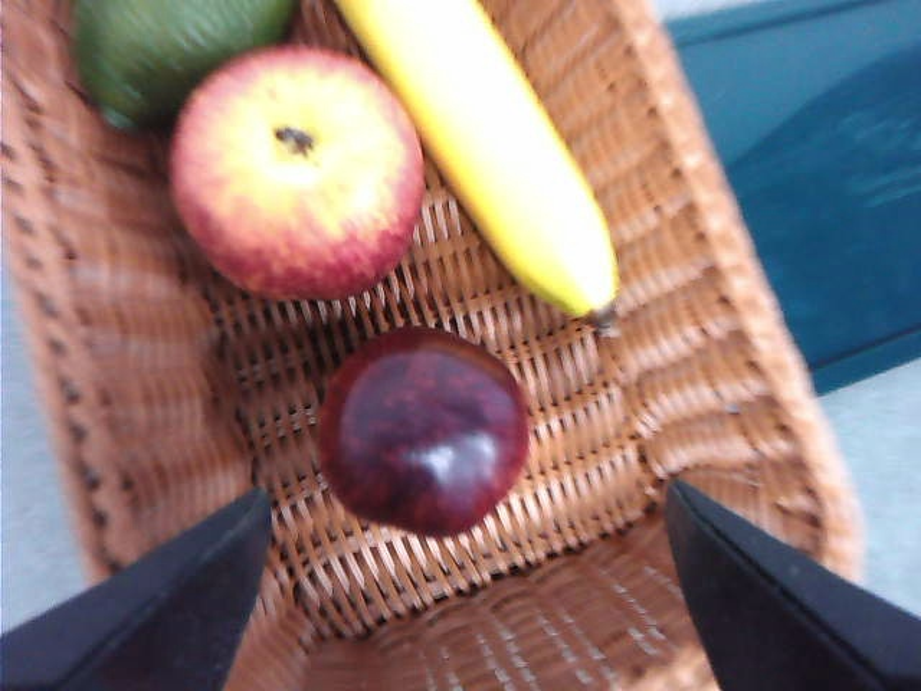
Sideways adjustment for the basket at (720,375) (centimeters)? 7.6 centimeters right
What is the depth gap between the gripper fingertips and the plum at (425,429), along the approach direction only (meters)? Approximately 0.044 meters
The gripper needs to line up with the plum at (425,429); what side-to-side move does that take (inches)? 0.5 inches left
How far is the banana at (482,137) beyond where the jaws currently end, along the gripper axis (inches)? Approximately 4.2 inches
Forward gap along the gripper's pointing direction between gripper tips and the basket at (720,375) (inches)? Approximately 3.2 inches
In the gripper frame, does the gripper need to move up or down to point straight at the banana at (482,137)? Up
